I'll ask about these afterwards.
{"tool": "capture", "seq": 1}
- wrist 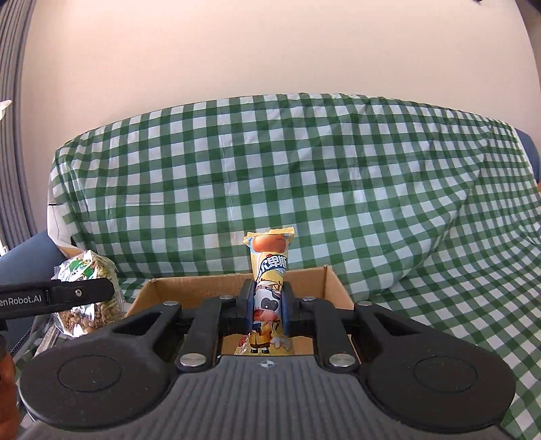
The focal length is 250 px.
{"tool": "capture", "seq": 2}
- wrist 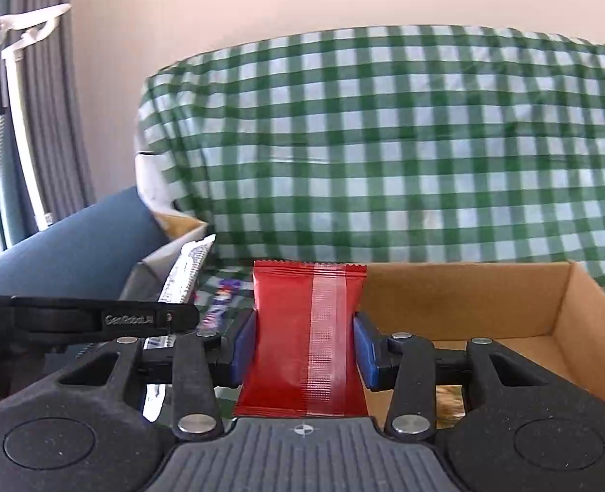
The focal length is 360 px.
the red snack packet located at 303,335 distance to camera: 12.6 cm
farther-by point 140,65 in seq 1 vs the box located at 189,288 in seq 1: 26.8 cm
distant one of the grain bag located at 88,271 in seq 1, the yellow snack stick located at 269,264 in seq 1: the grain bag
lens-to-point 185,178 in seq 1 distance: 57.8 cm
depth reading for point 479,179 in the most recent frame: 55.0 cm
